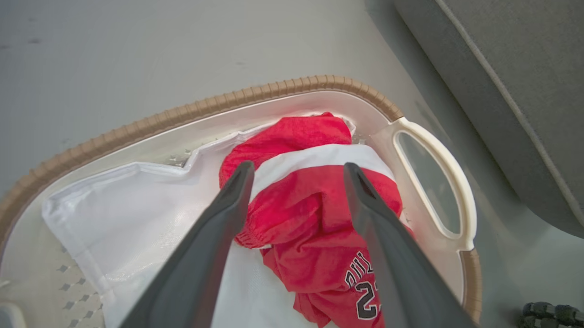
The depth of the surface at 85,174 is 13.6 cm.
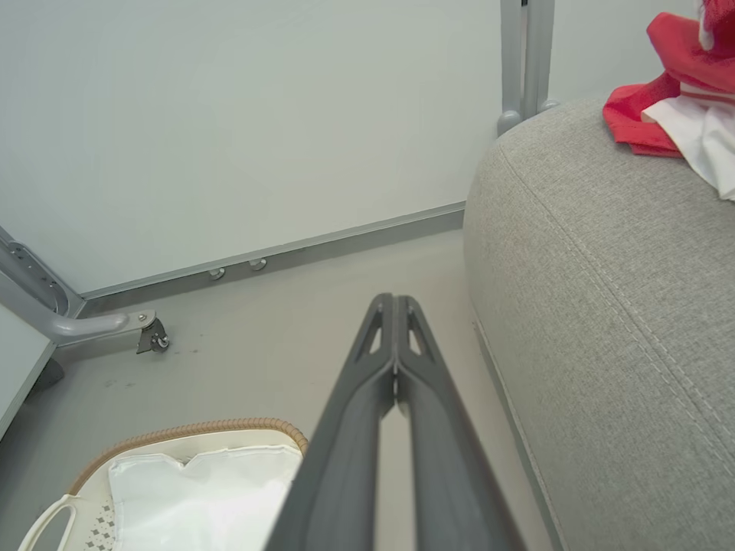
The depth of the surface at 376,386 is 7.5 cm.
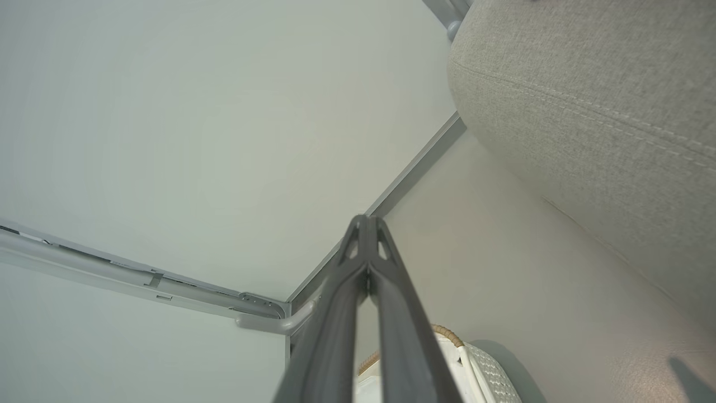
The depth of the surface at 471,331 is 50.3 cm.
